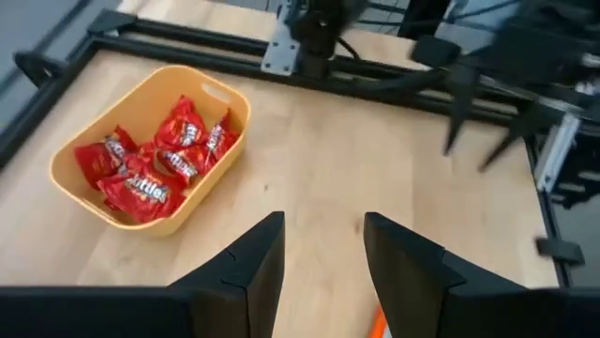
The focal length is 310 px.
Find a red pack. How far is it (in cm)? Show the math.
Location: (98, 156)
Edges: (82, 171), (129, 137)
Size in the image = sqrt((129 - 82)^2 + (171 - 137)^2) = 58 px
True size: about 6.4 cm
Depth = focal length * true size / size in the image = 310 * 6.4 / 58 = 34.2 cm
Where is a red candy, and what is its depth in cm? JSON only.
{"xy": [182, 130], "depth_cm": 39.1}
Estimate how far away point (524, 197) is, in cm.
43.2
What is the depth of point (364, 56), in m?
0.542
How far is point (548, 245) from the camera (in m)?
0.393
